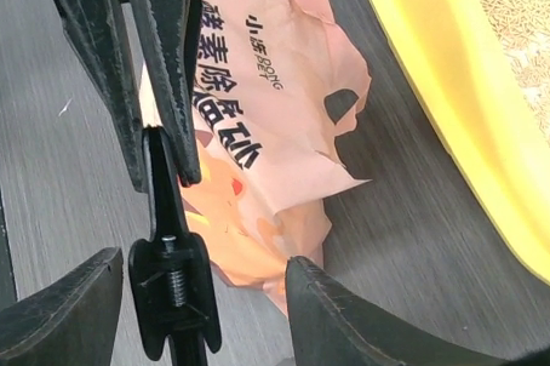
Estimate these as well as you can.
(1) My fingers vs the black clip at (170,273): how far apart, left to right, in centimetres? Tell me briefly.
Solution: Roughly 1.0 centimeters to the left.
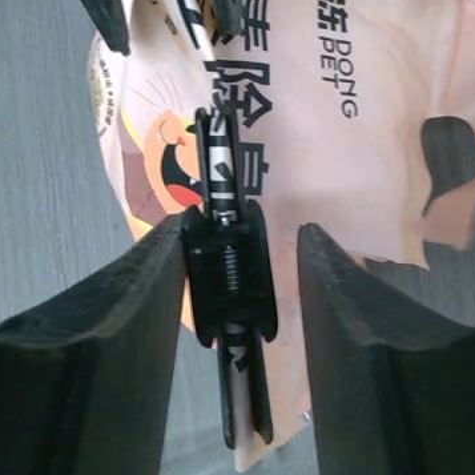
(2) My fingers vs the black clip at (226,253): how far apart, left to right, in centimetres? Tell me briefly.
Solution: Roughly 0.4 centimeters to the left.
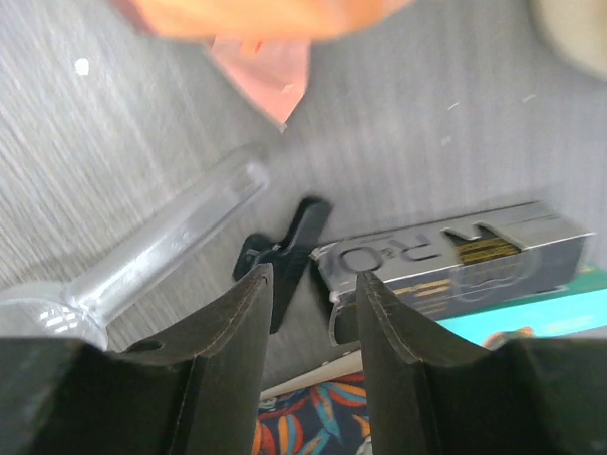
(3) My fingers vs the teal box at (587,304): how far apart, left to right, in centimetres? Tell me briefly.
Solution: Roughly 20.4 centimeters to the right.
